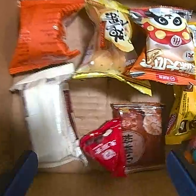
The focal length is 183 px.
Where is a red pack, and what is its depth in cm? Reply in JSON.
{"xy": [106, 147], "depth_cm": 18.8}
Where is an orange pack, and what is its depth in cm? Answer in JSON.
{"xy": [40, 35], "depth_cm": 17.1}
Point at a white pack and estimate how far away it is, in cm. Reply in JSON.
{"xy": [49, 118], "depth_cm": 18.4}
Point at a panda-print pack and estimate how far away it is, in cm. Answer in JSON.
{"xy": [167, 44], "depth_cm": 17.0}
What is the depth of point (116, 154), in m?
0.19
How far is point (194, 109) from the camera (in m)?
0.20
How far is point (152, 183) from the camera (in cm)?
19.1
